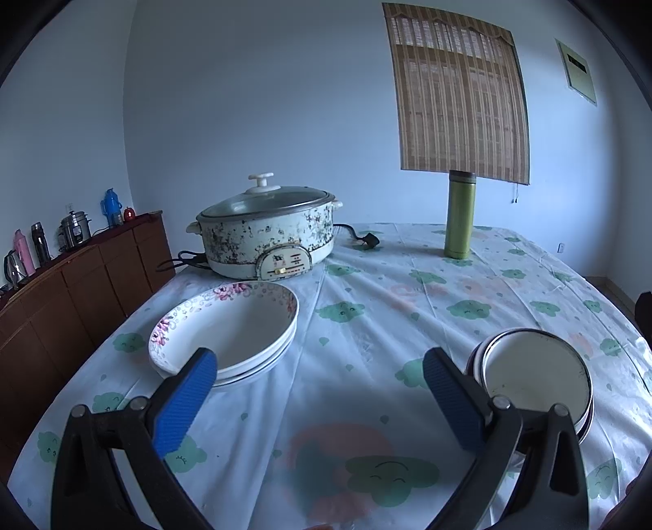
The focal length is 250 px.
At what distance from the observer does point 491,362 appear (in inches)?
6.24

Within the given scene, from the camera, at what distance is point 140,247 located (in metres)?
1.767

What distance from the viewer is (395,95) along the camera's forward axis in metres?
1.364

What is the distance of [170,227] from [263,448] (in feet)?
8.075

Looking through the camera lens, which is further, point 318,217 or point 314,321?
point 318,217

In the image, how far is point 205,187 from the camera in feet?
6.104

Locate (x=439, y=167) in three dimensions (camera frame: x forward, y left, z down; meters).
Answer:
(1.574, -0.904, -0.836)

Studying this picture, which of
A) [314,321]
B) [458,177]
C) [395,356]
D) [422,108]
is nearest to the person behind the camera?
[395,356]

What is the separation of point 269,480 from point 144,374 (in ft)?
0.650

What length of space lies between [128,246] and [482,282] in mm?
2275

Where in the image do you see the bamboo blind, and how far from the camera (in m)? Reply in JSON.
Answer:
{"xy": [459, 93], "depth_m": 1.262}

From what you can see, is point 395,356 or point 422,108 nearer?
point 395,356

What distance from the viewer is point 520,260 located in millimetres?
448

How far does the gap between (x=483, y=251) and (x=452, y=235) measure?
0.387ft

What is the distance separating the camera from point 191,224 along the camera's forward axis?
0.445 meters

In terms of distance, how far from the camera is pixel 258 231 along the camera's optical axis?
0.382m

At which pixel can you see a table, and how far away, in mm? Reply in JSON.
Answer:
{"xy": [469, 277], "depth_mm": 397}

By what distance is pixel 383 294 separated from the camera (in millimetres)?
366

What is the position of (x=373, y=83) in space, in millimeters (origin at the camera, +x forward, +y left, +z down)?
(1344, -385, -1396)
